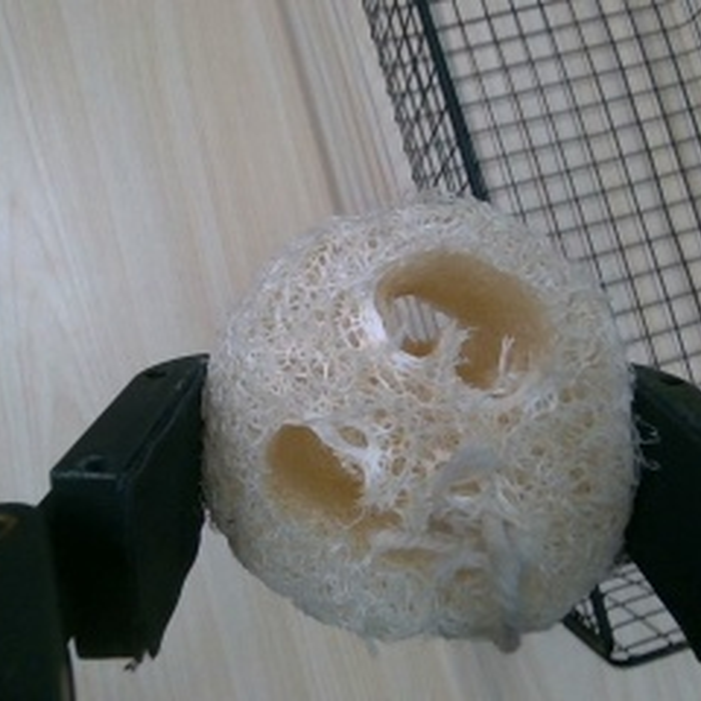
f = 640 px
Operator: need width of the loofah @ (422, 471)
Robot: 5 centimeters
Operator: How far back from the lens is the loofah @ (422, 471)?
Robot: 7 centimeters
